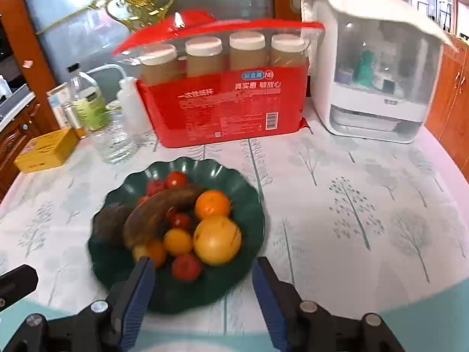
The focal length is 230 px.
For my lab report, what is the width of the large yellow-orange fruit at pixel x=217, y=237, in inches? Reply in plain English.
Close to 2.0 inches.
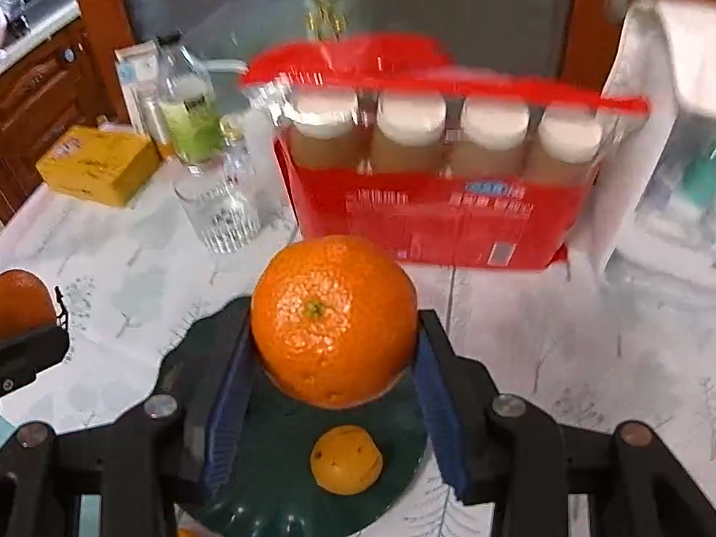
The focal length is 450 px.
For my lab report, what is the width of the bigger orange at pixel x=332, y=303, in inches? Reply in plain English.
Close to 1.7 inches.
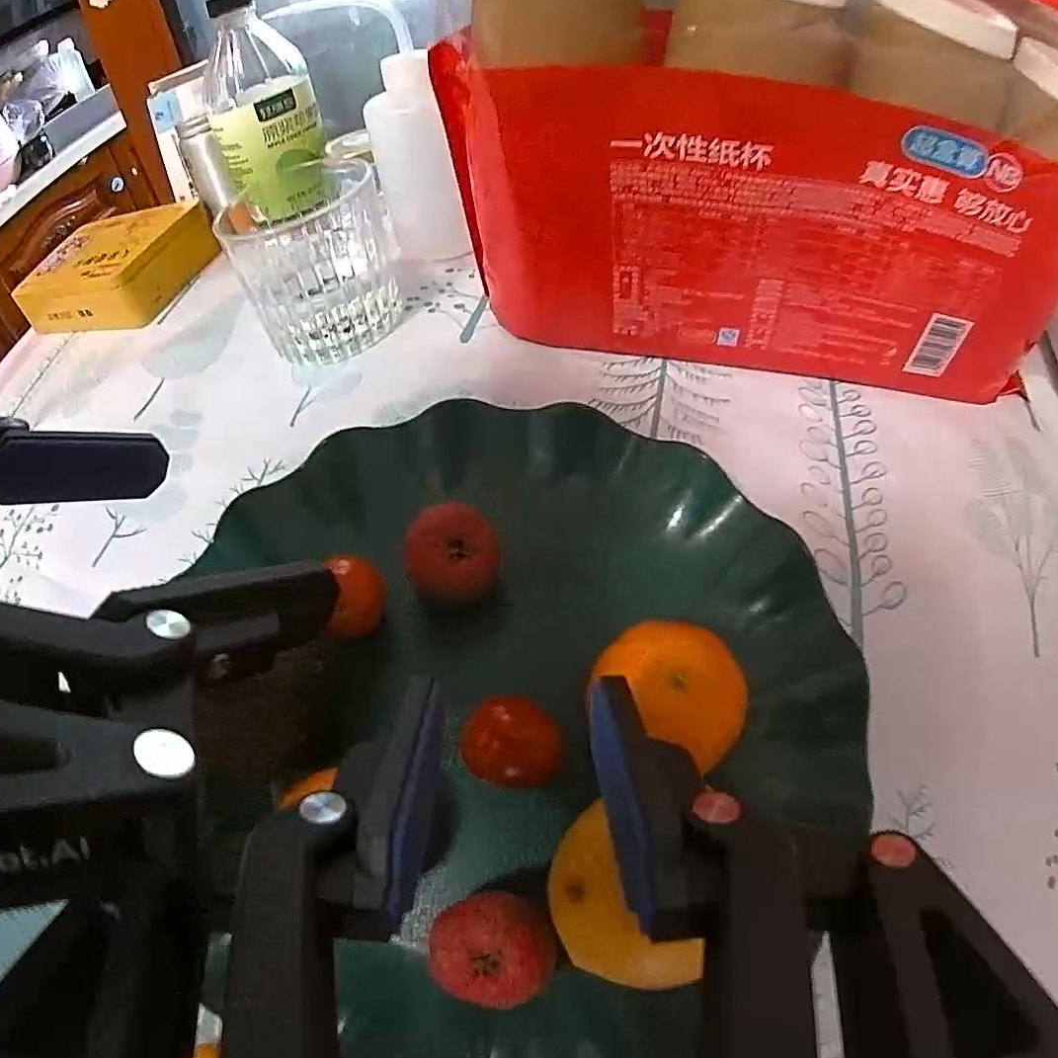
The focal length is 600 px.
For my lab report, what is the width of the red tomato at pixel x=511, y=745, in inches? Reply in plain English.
Close to 1.1 inches.
